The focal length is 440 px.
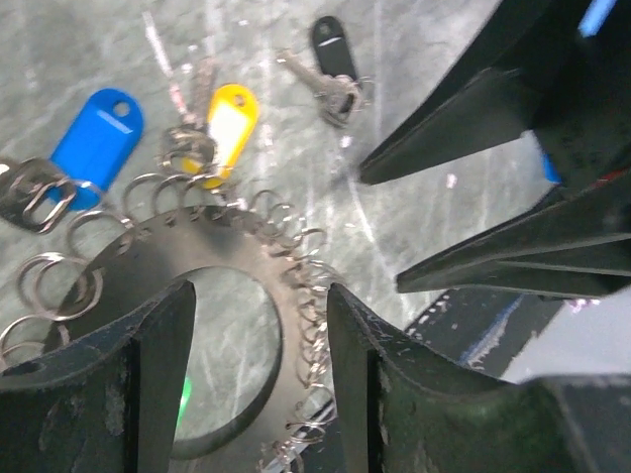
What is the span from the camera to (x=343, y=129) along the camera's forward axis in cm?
23.9

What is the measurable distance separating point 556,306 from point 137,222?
16.85 inches

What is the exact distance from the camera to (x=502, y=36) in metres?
0.151

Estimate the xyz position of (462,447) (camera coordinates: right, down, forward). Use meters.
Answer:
(0.017, 0.024, 0.051)

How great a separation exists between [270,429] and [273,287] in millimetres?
77

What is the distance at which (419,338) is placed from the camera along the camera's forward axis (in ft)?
1.007

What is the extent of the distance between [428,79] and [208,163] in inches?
6.59

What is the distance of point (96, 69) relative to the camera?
153mm

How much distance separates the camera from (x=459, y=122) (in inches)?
6.94

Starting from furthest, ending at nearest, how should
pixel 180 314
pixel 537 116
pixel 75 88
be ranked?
1. pixel 537 116
2. pixel 75 88
3. pixel 180 314

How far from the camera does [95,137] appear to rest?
15.2cm

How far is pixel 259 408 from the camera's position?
22.2cm

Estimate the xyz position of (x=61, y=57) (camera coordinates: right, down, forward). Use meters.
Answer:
(-0.089, -0.063, 0.144)

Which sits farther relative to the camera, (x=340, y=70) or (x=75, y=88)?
(x=340, y=70)

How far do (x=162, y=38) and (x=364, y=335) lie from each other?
142 mm

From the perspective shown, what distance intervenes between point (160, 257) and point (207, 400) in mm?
74

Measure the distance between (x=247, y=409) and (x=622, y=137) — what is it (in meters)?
0.192

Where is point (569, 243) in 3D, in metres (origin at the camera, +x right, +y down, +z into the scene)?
(0.073, 0.002, 0.131)

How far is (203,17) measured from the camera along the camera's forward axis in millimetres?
178

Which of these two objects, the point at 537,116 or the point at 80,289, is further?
the point at 537,116

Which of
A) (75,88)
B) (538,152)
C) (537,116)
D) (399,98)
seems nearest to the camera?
(75,88)

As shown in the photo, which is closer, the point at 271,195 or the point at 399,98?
the point at 271,195

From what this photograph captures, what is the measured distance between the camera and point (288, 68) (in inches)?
8.24
